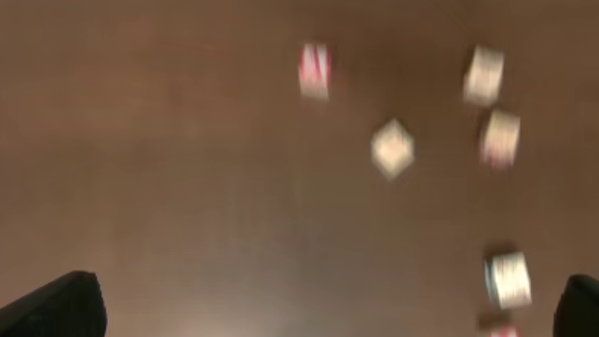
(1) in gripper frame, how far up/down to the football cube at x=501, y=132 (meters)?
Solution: Down by 0.158 m
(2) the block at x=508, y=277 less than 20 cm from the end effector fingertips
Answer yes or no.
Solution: No
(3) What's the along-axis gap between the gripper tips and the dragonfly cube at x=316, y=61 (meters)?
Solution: 0.413 m
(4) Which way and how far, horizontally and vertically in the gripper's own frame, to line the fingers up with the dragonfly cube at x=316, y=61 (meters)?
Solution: Left by 0.009 m; down by 0.094 m
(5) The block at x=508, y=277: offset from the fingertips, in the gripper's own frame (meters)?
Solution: Right by 0.169 m; down by 0.252 m; forward by 0.273 m
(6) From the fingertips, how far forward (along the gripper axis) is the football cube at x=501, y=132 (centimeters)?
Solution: 37.8 cm
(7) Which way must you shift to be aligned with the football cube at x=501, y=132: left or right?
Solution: Right
